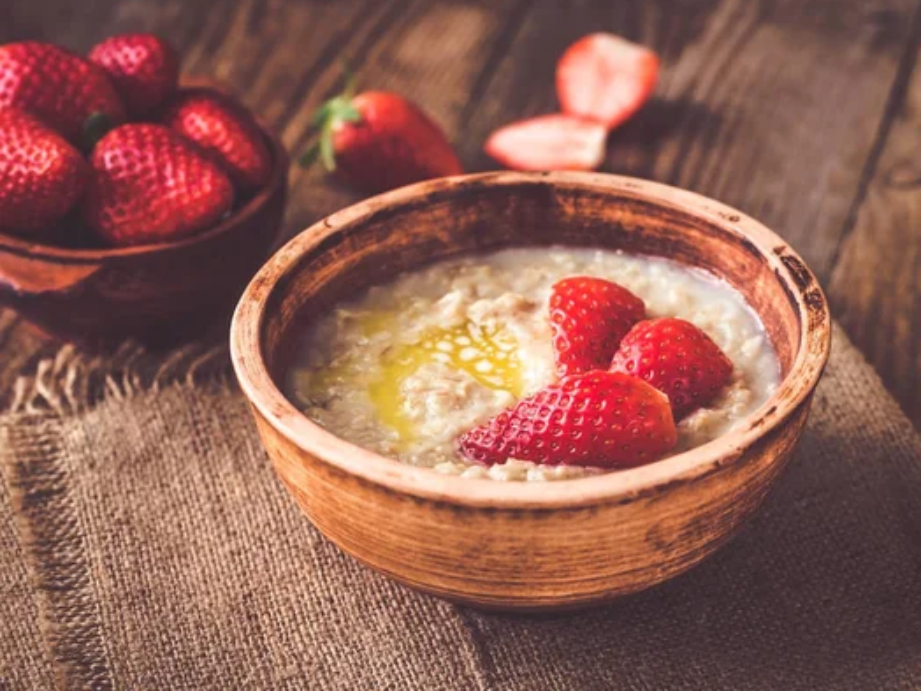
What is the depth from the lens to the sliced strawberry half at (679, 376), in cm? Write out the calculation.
Edges: (630, 329), (719, 398)
Real span across the line of sight ≈ 2.7 cm
Span in pixels = √((719 - 630)² + (398 - 329)²) = 113 px
Focal length ≈ 1760 px
Depth = focal length · real span / span in pixels = 1760 · 2.7 / 113 = 42.1 cm
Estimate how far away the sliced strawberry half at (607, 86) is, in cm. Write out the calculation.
Edges: (555, 79), (658, 79)
Real span across the line of sight ≈ 4.0 cm
Span in pixels = 658 - 555 = 103 px
Depth = focal length · real span / span in pixels = 1760 · 4.0 / 103 = 68.3 cm
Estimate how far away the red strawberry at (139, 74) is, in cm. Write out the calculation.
Edges: (105, 39), (156, 108)
Real span across the line of sight ≈ 2.7 cm
Span in pixels = √((156 - 105)² + (108 - 39)²) = 86 px
Depth = focal length · real span / span in pixels = 1760 · 2.7 / 86 = 55.3 cm
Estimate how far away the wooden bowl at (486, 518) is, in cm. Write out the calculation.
Edges: (229, 357), (828, 357)
Real span across the line of sight ≈ 13.5 cm
Span in pixels = 828 - 229 = 599 px
Depth = focal length · real span / span in pixels = 1760 · 13.5 / 599 = 39.7 cm
